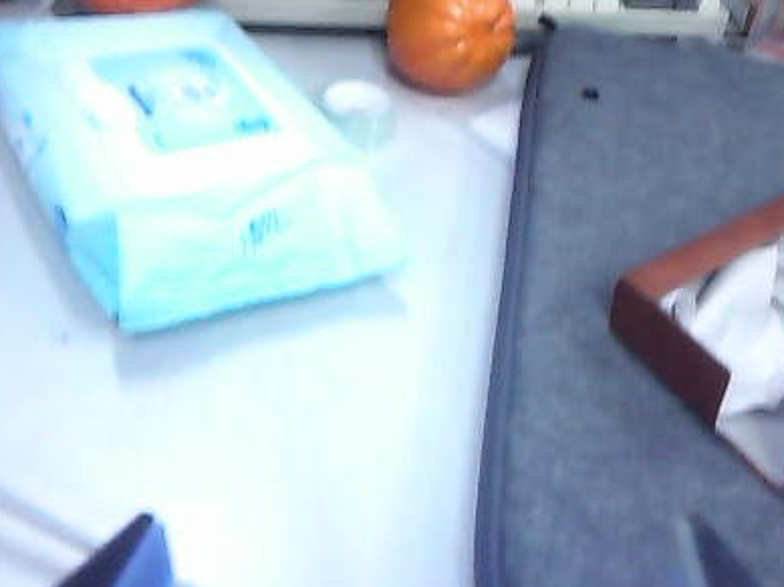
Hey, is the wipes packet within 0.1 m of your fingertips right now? no
